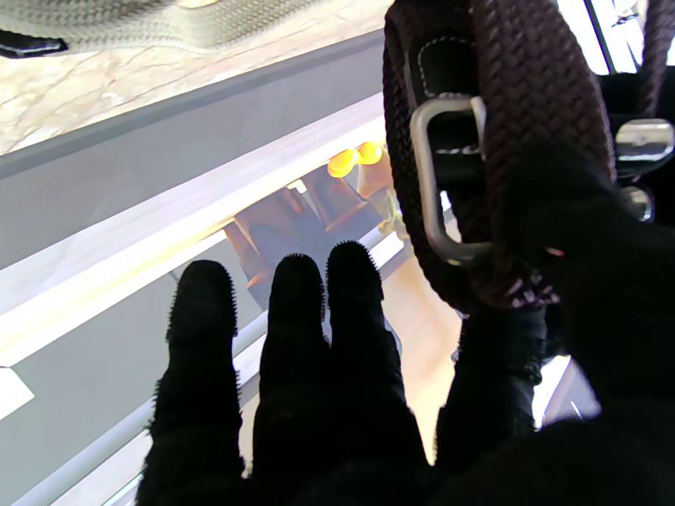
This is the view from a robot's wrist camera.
<question>For this image, determine the depth of point 313,192. Report lengths in inches. Format: JSON</question>
<answer>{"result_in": 18.5}</answer>
<question>Is point 492,170 in front of point 180,213, as seen from the camera? Format: JSON</question>
<answer>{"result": true}</answer>
<question>Work out how far point 368,201 is from the camera's viewpoint. Report lengths in inches. Format: JSON</question>
<answer>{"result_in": 19.9}</answer>
<question>Compared with point 378,237, is point 131,480 closer to the camera? Format: JSON</question>
<answer>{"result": true}</answer>
<question>Range to point 154,139? Report lengths in inches. Format: JSON</question>
<answer>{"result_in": 15.8}</answer>
<question>Point 154,139 from point 180,213, distance? Report lengths in inches. Format: JSON</question>
<answer>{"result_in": 3.2}</answer>
